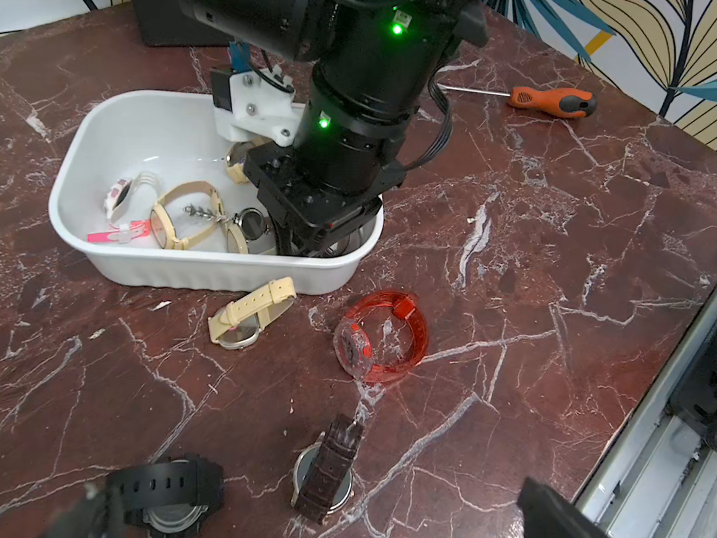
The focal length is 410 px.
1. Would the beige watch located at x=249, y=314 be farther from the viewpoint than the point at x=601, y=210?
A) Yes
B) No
B)
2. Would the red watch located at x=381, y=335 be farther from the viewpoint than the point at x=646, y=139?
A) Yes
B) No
B)
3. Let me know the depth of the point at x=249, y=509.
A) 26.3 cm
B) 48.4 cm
A)
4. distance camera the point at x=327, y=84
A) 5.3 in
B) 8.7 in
B)
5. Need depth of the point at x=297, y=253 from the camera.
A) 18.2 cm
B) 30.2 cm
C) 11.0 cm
B)
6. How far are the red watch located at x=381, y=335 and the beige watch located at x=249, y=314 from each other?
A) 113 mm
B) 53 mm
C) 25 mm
A)
